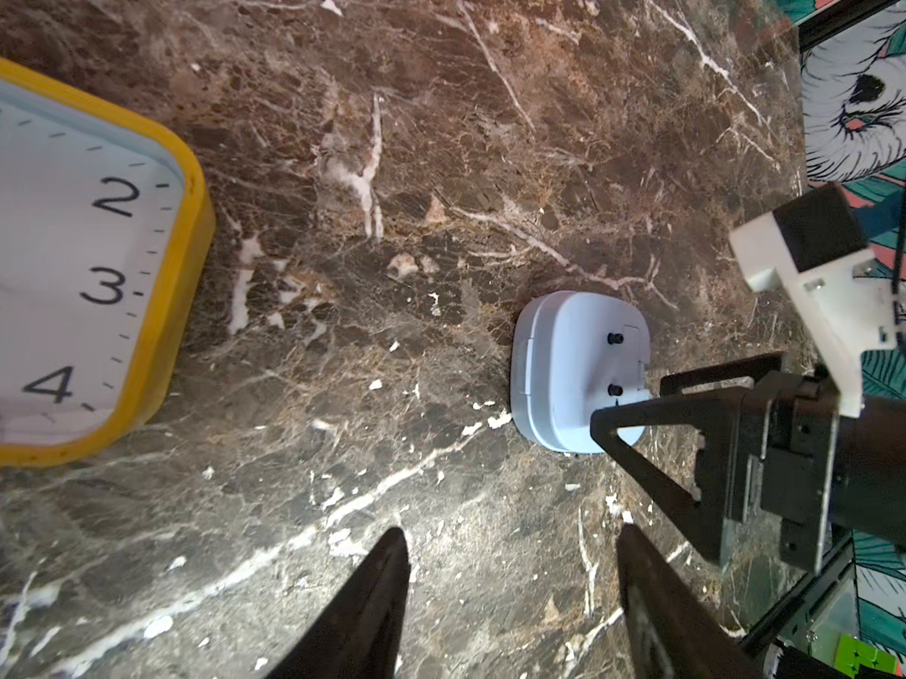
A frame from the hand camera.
Question: To have my jaws aim straight at the yellow clock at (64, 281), which way in my camera view: up or down?
Answer: up

Question: What lateral offset do the fingertips have to make up to be aligned with the yellow clock? Use centimetres.
Answer: left: 13.0 cm

Question: How far forward, along the gripper's axis, is the yellow clock from the tips of the jaws? Use centimetres.
Answer: 4.3 cm

